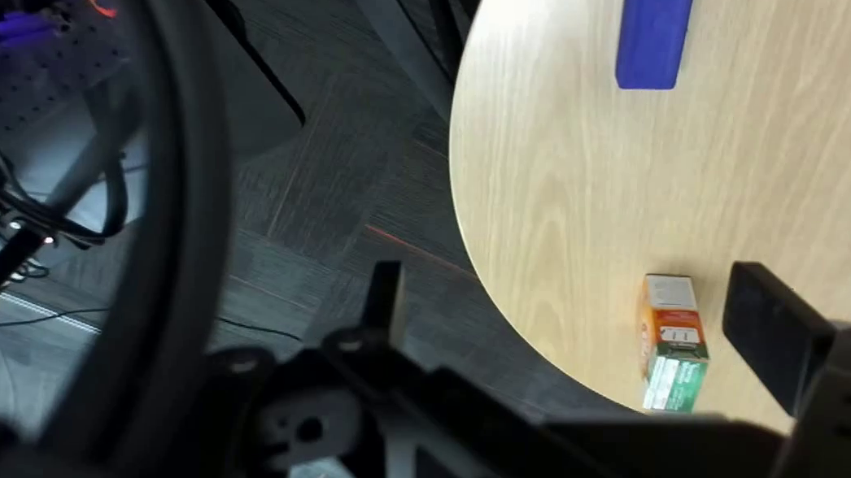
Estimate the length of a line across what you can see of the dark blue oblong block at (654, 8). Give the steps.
Real size ≈ 5.5 cm
Edges: (623, 4), (689, 14)
Size in the image = sqrt((689 - 623)^2 + (14 - 4)^2) = 67 px
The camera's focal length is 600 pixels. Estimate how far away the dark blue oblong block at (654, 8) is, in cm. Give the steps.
Distance = focal length * real size / size in the image = 600 * 5.5 / 67 = 49.3 cm
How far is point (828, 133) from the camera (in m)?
0.56
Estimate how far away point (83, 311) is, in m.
2.05
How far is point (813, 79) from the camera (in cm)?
53.4
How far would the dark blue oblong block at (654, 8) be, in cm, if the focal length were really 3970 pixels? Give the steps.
Distance = focal length * real size / size in the image = 3970 * 5.5 / 67 = 325.9 cm
